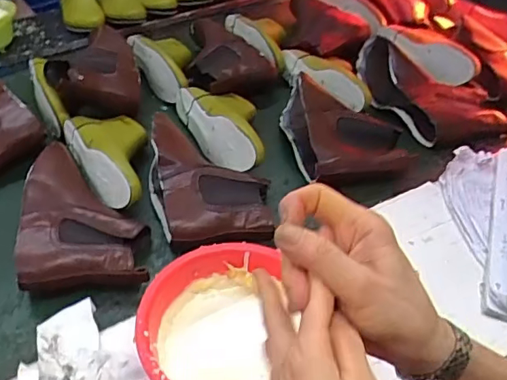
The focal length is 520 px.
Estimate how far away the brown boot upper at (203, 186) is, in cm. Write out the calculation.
Endpoints: (168, 116), (169, 241)
Physical span ≈ 18.2 cm
Apparent span = √((169 − 168)² + (241 − 116)²) = 125 px
Depth = focal length × physical span / apparent span = 520 × 18.2 / 125 = 75.7 cm
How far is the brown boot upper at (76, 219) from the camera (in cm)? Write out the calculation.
Endpoints: (57, 141), (57, 290)
Physical span ≈ 20.7 cm
Apparent span = 290 − 141 = 149 px
Depth = focal length × physical span / apparent span = 520 × 20.7 / 149 = 72.2 cm
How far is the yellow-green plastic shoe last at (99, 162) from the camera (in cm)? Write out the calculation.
Endpoints: (119, 116), (119, 209)
Physical span ≈ 14.3 cm
Apparent span = 209 − 116 = 93 px
Depth = focal length × physical span / apparent span = 520 × 14.3 / 93 = 80.0 cm
